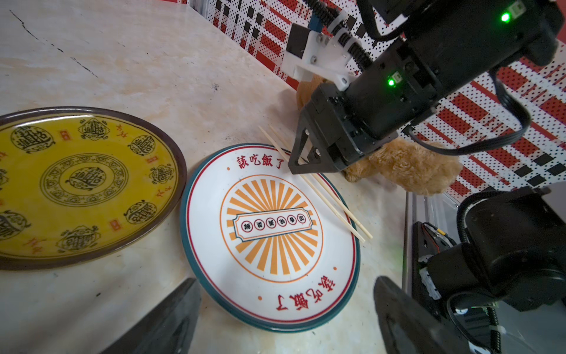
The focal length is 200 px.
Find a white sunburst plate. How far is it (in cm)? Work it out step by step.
Location: (208, 233)
Edges: (196, 170), (330, 319)
Apparent size = √((330 − 196)² + (319 − 170)²) = 200 px
Actual size ≈ 17.9 cm
Depth = focal length × actual size / apparent size = 200 × 17.9 / 200 = 17.9 cm
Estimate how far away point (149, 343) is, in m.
0.065
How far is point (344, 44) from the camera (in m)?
0.181
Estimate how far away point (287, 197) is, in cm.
25.7
